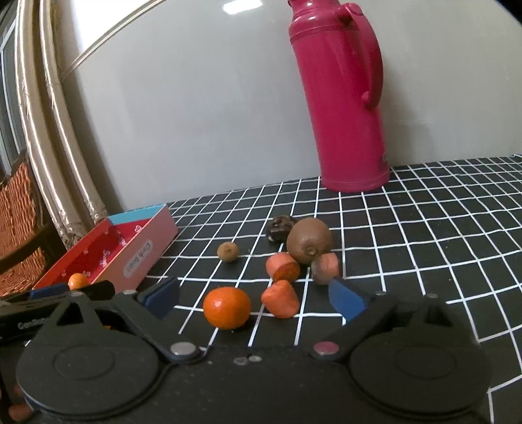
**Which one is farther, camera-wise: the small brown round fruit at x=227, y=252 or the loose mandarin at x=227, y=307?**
Ranking the small brown round fruit at x=227, y=252 and the loose mandarin at x=227, y=307 by depth, the farther comes out as the small brown round fruit.

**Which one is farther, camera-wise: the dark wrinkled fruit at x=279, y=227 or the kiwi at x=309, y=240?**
Ranking the dark wrinkled fruit at x=279, y=227 and the kiwi at x=309, y=240 by depth, the farther comes out as the dark wrinkled fruit.

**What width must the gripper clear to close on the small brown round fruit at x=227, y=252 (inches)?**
From the image, the width of the small brown round fruit at x=227, y=252 is estimated at 1.1 in.

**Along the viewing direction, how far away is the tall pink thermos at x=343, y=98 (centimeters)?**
In this image, the depth of the tall pink thermos at x=343, y=98 is roughly 32.0 cm.

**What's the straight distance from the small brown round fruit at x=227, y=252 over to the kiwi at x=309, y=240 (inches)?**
The real-world distance between the small brown round fruit at x=227, y=252 and the kiwi at x=309, y=240 is approximately 4.3 in.

